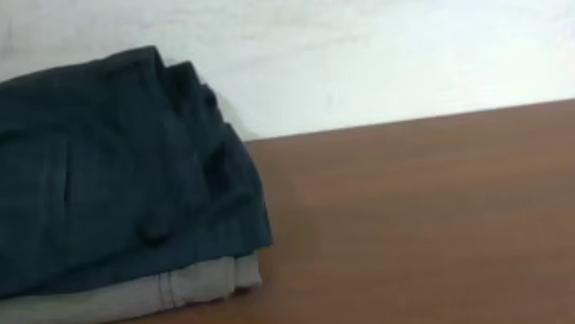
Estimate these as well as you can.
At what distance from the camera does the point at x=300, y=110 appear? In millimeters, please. 634 mm.
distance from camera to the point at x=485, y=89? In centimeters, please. 66 cm.
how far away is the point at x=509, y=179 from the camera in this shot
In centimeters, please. 53 cm.
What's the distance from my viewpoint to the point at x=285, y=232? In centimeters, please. 47 cm.
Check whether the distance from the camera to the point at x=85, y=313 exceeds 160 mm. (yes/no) Yes.
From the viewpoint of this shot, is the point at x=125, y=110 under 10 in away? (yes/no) No.
